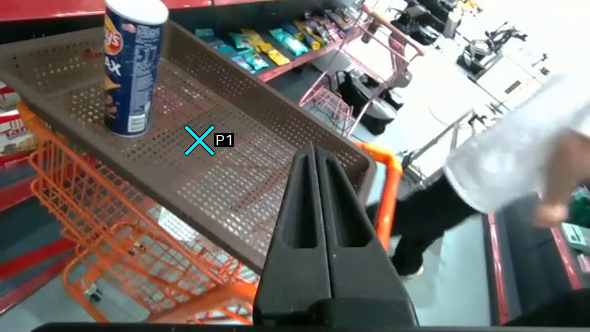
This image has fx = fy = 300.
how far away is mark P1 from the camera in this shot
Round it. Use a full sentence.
Mark P1 appears at a camera distance of 51 cm.
